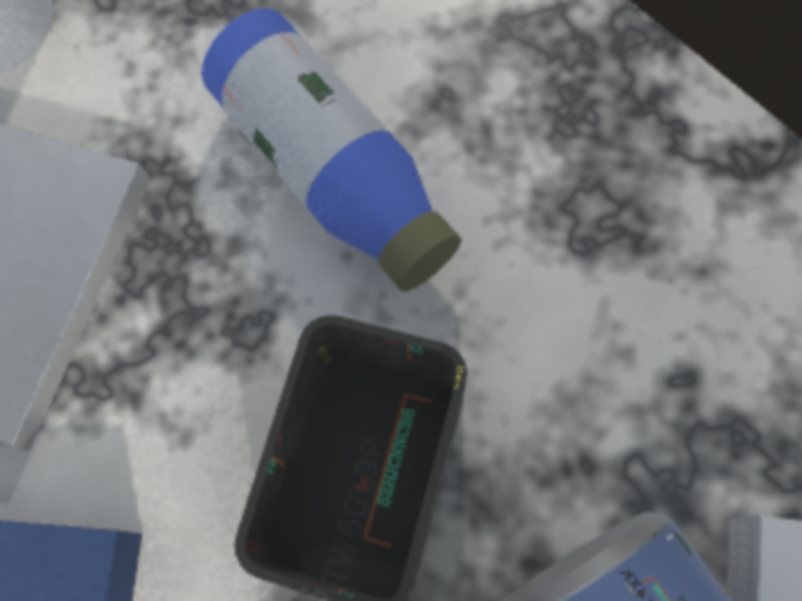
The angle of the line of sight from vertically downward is 19 degrees.
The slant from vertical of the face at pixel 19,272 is 90 degrees.
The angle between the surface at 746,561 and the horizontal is 90 degrees.
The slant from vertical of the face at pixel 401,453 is 90 degrees.
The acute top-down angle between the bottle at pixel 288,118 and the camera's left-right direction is 51 degrees.
